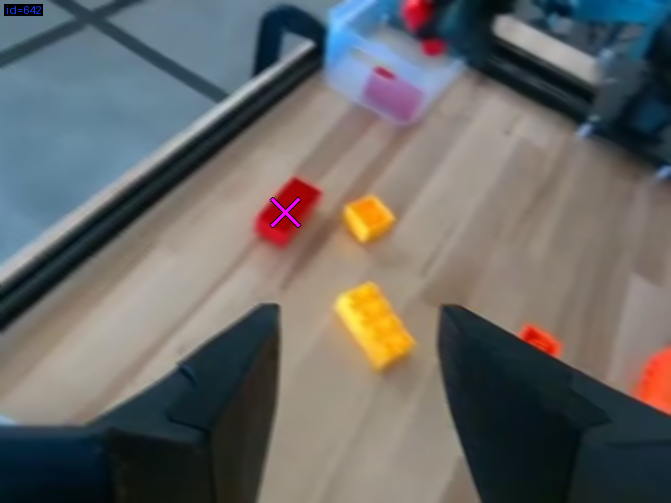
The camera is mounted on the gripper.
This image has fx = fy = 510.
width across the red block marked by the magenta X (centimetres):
3.5
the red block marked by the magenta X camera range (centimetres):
44.3
